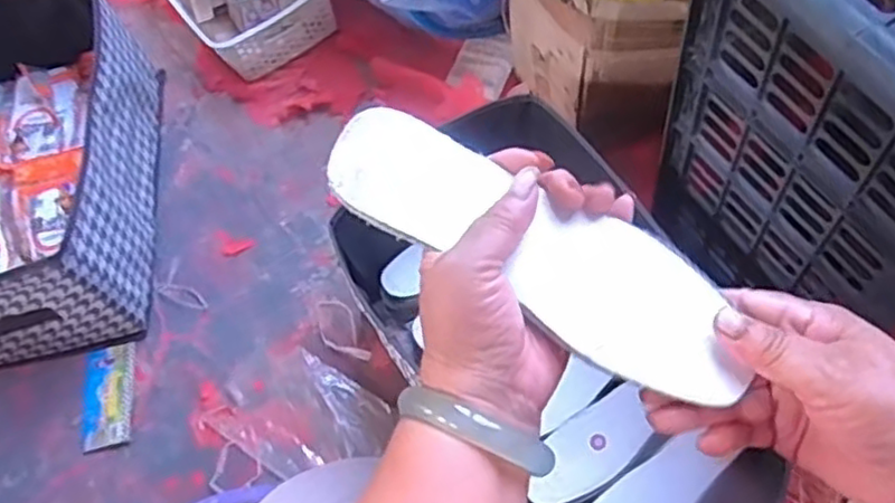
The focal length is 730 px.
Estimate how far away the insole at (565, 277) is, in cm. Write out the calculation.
Endpoints: (341, 130), (750, 375)
Actual span: about 22.4 cm
Span in the image = sqrt((750 - 341)^2 + (375 - 130)^2) = 477 px
Depth = focal length * actual span / span in the image = 730 * 22.4 / 477 = 34.3 cm
